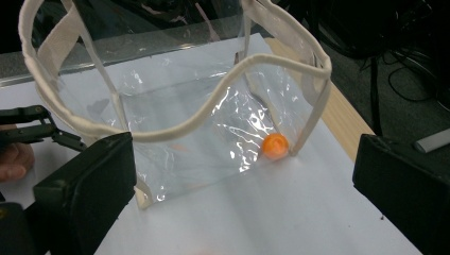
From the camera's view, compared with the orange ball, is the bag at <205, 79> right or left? left
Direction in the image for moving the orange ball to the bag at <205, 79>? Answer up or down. up
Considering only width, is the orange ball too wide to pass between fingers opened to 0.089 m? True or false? false
